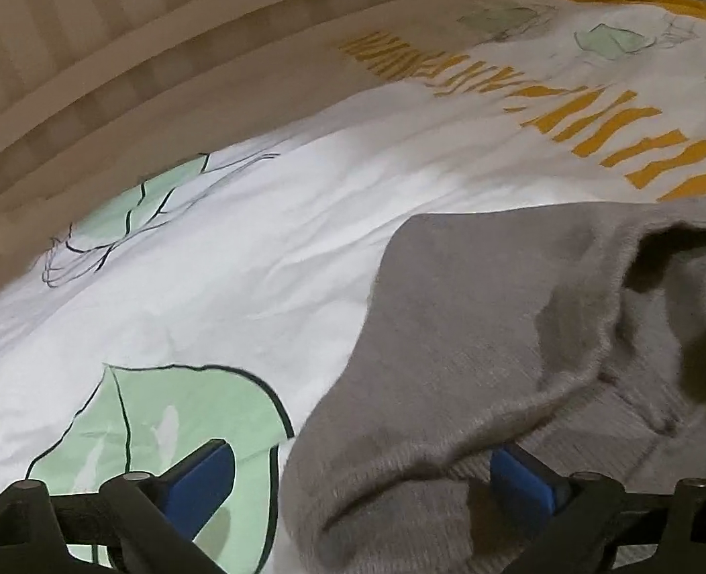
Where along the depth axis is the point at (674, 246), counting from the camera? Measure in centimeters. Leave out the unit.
18.4
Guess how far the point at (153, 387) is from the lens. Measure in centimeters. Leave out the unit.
29.4
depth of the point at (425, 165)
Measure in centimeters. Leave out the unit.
38.2
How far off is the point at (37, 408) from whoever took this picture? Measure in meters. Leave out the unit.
0.319
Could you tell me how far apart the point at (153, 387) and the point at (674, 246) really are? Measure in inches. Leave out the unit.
11.8
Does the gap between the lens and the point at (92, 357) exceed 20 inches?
No
